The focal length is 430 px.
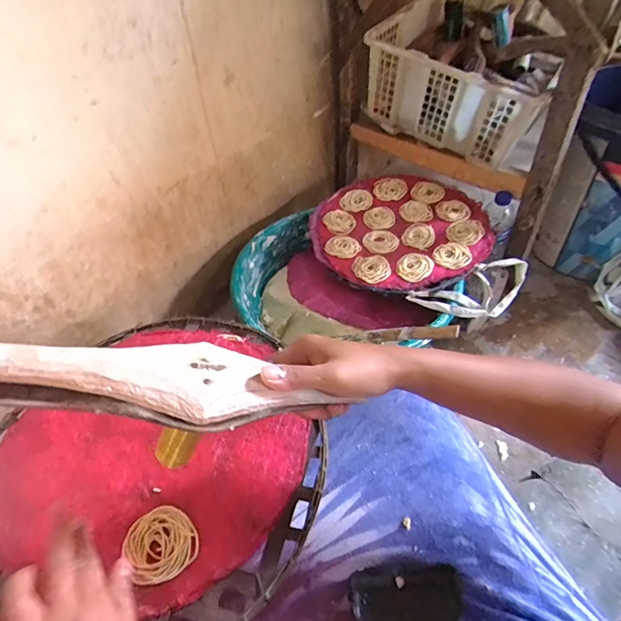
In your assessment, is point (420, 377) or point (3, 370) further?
point (420, 377)

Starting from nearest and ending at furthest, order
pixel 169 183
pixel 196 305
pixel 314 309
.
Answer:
pixel 169 183
pixel 314 309
pixel 196 305

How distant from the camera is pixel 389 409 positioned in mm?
571

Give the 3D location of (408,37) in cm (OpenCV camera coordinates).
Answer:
(25.0, -69.7, 110.5)

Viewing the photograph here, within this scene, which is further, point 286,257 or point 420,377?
point 286,257

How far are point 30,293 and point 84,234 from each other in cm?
12.3

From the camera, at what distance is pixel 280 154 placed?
38.58 inches

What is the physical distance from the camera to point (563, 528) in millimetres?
601

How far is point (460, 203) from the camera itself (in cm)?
92.0

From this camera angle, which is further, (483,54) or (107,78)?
(483,54)

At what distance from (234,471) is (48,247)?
464mm

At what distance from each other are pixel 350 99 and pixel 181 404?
3.120ft

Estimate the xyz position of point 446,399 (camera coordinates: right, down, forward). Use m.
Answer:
(0.127, 0.083, 0.405)

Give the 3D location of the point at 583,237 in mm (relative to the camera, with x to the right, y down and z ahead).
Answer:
(592, -158, 936)

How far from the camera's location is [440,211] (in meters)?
0.937

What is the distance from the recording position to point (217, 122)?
82.2cm

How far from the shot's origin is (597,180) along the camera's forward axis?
2.772 feet

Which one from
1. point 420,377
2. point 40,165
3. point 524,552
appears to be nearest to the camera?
point 420,377

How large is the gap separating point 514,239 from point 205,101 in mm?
677

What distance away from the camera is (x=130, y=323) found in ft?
2.841

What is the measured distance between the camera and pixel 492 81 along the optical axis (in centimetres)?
74.4

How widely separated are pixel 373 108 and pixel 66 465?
2.887 ft

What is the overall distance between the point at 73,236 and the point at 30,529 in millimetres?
430
